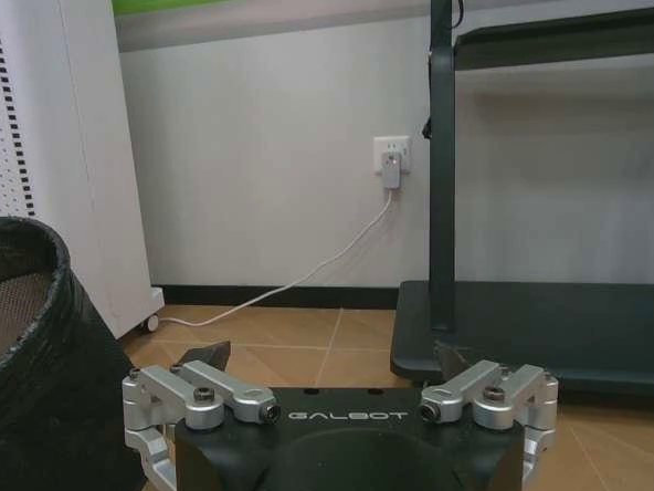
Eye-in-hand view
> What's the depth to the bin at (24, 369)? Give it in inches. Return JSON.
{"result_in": 11}
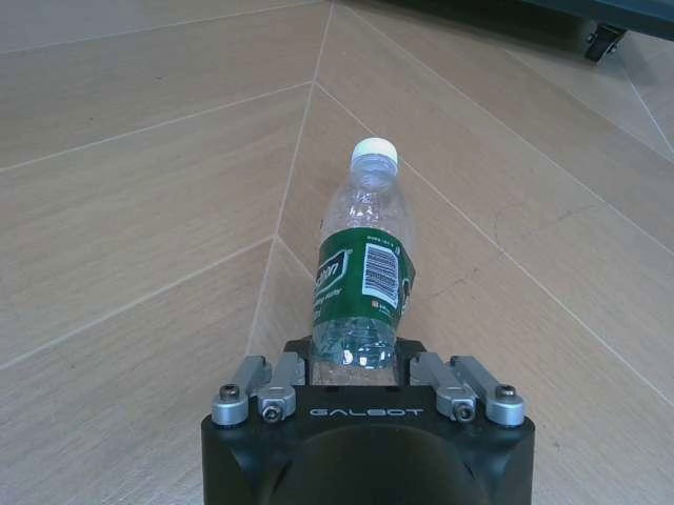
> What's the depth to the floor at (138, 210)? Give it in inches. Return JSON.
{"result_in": 12}
